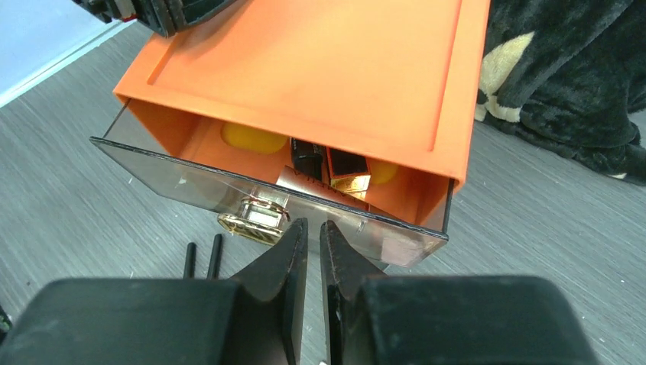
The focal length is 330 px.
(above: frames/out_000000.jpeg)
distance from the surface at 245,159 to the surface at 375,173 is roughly 8.4 cm
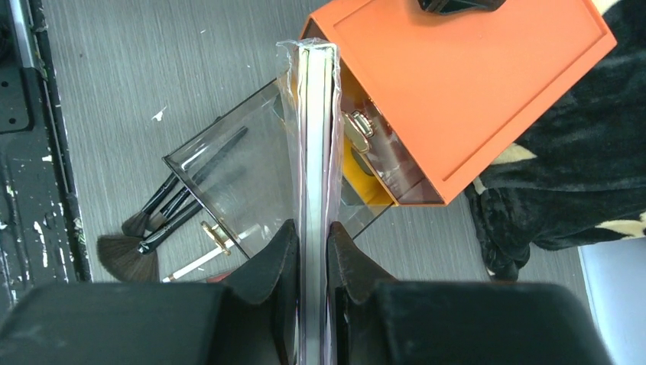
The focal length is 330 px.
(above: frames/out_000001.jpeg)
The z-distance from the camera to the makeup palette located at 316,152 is 11.4 cm.
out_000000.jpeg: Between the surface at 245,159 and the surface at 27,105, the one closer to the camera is the surface at 245,159.
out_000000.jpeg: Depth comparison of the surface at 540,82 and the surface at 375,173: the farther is the surface at 540,82.
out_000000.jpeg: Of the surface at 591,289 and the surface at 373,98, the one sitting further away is the surface at 591,289.
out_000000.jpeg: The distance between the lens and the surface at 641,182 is 35.5 cm.
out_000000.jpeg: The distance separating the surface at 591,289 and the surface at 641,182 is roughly 13.6 cm.
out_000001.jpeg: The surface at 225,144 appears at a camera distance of 41.0 cm.
